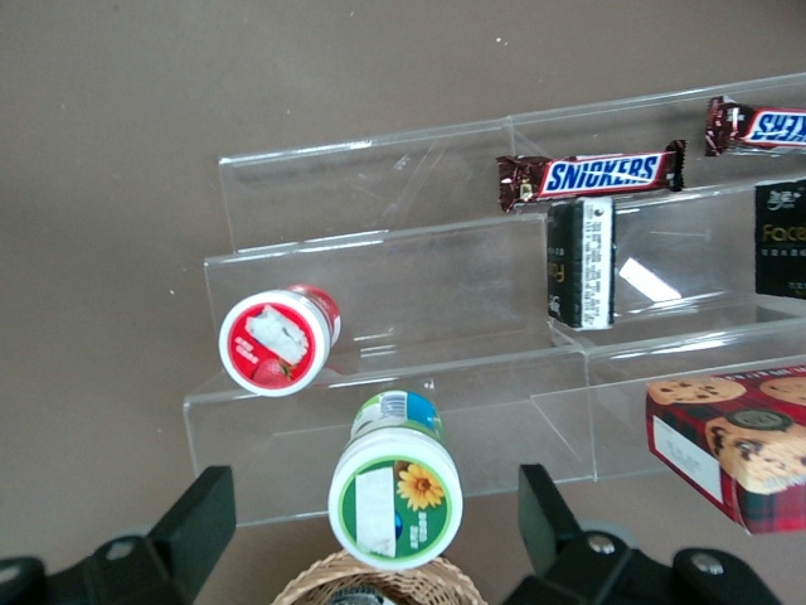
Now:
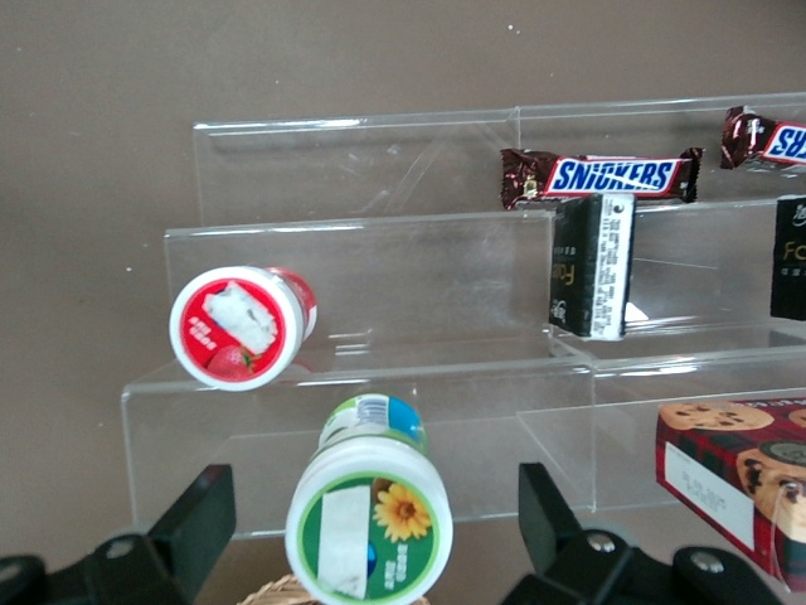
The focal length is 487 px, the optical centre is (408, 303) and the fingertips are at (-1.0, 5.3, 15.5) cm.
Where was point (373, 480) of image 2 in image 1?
[394, 462]
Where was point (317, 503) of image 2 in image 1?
[352, 483]
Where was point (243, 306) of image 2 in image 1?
[278, 325]
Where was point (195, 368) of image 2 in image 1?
[243, 379]
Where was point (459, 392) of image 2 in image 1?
[468, 384]
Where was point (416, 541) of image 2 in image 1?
[433, 509]
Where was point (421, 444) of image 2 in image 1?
[436, 431]
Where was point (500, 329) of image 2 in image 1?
[505, 323]
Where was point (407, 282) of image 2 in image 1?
[418, 288]
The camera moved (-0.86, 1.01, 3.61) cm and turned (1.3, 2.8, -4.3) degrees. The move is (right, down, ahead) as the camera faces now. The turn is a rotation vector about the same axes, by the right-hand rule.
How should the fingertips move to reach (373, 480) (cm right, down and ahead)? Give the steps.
Same point in image 1: (394, 462)
Lens distortion: small
Corrected for the turn = (394, 462) rotated by (-1.3, -2.8, 4.3) degrees = (358, 472)
Disparity in x = 358 - 373 = -15 px
Pixels from centre = 358 - 408 = -50 px
Depth = (focal length × move right - pixels from centre × move ahead) / disparity = (487 × (-0.86) - (-50) × 3.61) / (-15) = (-418.82 - (-180.5)) / (-15) = -238.32 / (-15) = 15.9 cm
Right of the camera = (x - centre x) × depth / focal length = (373 - 408) × 15.9 / 487 = -1.1 cm
Down from the camera = (y - centre y) × depth / focal length = (480 - 303) × 15.9 / 487 = 5.8 cm
From the fingertips = (right, down, depth) - fingertips = (-1.1, 5.8, 15.9) - (-1.0, 5.3, 15.5) = (-0.1, 0.5, 0.4) cm
If I closed now, would that point be between the fingertips? yes
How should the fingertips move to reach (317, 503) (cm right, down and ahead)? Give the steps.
Same point in image 1: (352, 483)
Lens distortion: small
Corrected for the turn = (352, 483) rotated by (-1.3, -2.8, 4.3) degrees = (313, 491)
Disparity in y = 491 - 503 = -12 px
Pixels from centre = 491 - 303 = 188 px
Depth = (focal length × move down - pixels from centre × move ahead) / disparity = (487 × 1.01 - 188 × 3.61) / (-12) = (491.87 - 678.68) / (-12) = -186.81 / (-12) = 15.6 cm
Right of the camera = (x - centre x) × depth / focal length = (317 - 408) × 15.6 / 487 = -2.9 cm
Down from the camera = (y - centre y) × depth / focal length = (503 - 303) × 15.6 / 487 = 6.4 cm
From the fingertips = (right, down, depth) - fingertips = (-2.9, 6.4, 15.6) - (-1.0, 5.3, 15.5) = (-1.9, 1.1, 0.1) cm
If I closed now, would that point be between the fingertips? maybe
